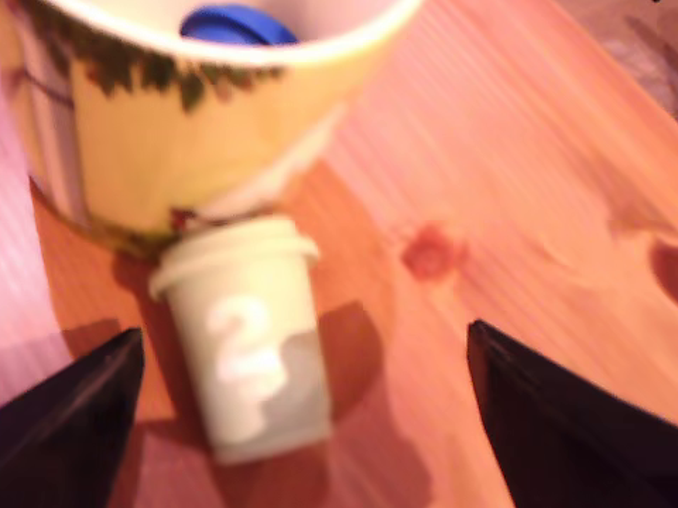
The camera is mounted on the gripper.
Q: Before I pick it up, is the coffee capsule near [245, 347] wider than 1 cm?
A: yes
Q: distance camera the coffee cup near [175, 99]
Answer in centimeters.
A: 9.4
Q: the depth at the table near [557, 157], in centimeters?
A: 20.3
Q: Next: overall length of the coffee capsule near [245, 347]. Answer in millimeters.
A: 44
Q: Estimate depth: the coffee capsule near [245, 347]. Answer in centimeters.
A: 11.8
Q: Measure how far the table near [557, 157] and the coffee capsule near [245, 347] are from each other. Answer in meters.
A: 0.134
